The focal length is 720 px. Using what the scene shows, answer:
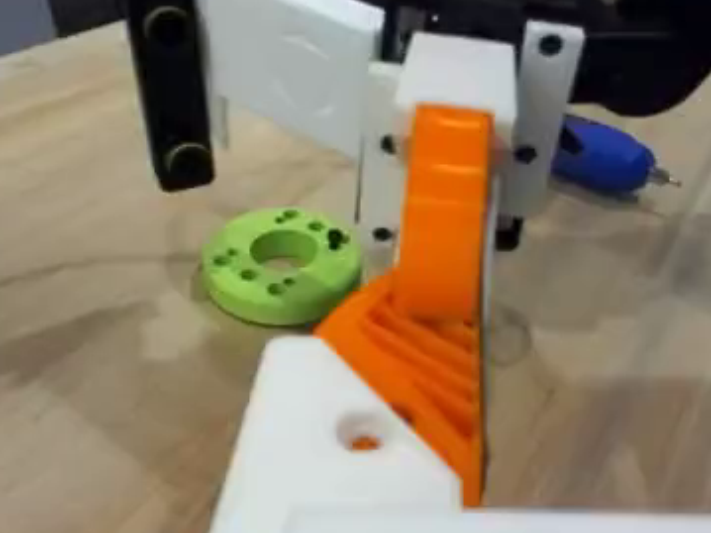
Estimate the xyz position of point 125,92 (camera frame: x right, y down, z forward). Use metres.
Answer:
(-0.179, -0.139, 0.603)

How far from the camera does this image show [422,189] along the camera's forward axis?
0.168 m

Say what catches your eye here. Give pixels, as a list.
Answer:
- bright green ring (284, 262)

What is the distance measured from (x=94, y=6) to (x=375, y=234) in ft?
5.618

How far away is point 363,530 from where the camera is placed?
123 millimetres

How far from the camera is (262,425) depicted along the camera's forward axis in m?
0.138

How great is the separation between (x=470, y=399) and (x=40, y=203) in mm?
400

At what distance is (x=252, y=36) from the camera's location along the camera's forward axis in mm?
289

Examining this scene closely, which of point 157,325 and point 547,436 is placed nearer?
point 547,436

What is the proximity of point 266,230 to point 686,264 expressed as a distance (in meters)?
0.274

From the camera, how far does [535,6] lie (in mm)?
226

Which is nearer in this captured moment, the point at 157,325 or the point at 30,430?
the point at 30,430

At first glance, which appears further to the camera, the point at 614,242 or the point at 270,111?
the point at 614,242

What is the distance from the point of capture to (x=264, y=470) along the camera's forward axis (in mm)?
129

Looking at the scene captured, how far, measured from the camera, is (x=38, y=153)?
524 mm

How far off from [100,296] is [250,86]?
17.1cm

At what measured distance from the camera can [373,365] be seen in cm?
15.6

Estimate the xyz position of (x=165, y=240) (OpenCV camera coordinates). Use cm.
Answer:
(-11.2, -1.6, 45.4)
